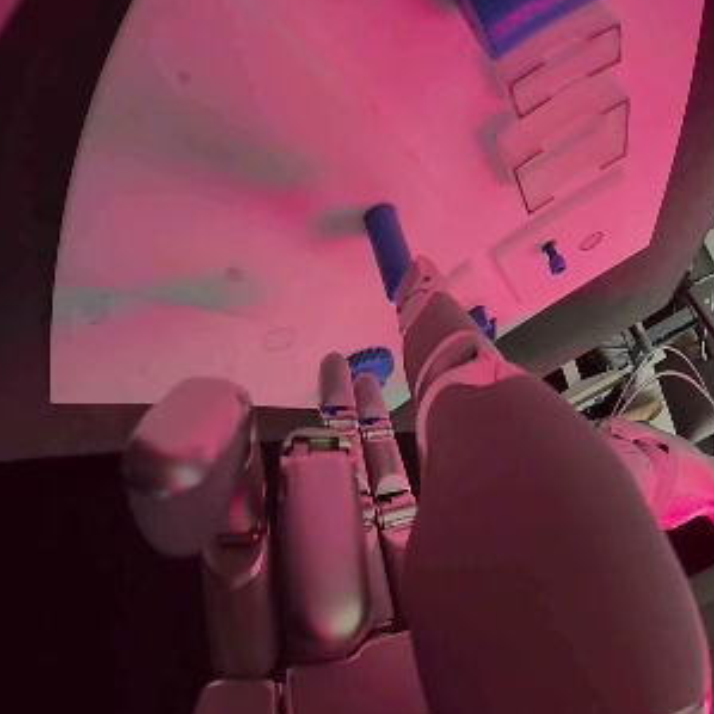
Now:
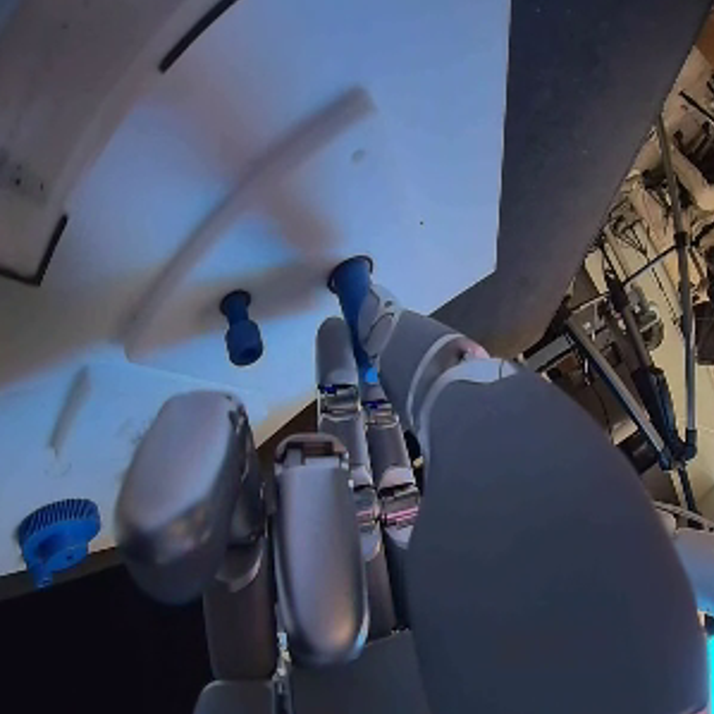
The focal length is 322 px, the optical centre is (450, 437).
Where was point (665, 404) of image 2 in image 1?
out of view
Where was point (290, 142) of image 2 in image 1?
[594, 184]
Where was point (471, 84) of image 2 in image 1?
[656, 161]
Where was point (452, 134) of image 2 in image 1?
[645, 181]
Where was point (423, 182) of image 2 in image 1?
[629, 201]
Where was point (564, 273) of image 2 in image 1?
[691, 247]
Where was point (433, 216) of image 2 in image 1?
[627, 216]
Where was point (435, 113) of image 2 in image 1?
[641, 174]
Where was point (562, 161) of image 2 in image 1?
[692, 185]
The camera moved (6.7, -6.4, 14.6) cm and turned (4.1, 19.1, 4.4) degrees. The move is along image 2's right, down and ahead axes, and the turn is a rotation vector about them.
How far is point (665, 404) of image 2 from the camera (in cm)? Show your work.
Match in image 1: out of view, so can't triangulate
Estimated depth: about 58.8 cm
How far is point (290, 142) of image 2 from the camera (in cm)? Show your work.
Match in image 1: (594, 184)
Lens distortion: too large to triangulate
Estimated depth: about 7.0 cm
